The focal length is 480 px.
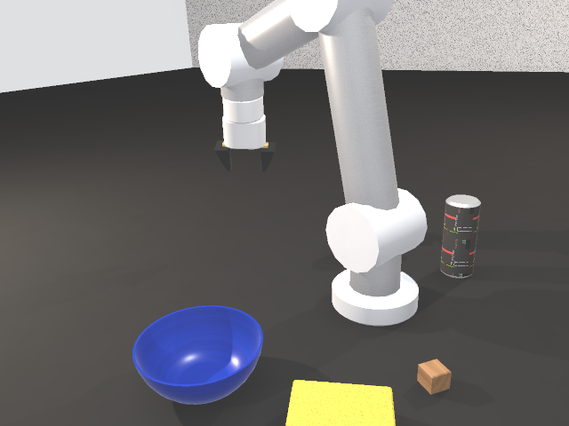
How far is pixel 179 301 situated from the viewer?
78.5cm

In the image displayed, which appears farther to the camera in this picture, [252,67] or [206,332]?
[252,67]

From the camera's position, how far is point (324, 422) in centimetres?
48.9

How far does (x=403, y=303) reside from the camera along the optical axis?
69.5cm

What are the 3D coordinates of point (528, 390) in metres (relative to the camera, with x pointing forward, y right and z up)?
(0.573, 0.285, -0.209)

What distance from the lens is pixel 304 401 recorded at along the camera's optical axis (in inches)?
20.34

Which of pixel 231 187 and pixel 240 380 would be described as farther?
pixel 231 187

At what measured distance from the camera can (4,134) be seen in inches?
89.99

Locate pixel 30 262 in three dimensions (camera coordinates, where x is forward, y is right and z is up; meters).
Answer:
(0.945, -0.515, -0.100)

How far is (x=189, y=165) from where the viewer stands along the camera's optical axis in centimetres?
157.7

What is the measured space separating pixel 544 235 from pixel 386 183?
483 mm

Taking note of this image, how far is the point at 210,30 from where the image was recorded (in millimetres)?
761

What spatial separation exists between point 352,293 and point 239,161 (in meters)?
0.96

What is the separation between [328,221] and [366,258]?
81mm

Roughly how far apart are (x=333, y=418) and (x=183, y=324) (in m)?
0.25

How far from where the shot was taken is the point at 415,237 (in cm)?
69.7

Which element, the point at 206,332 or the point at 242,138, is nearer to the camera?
the point at 206,332
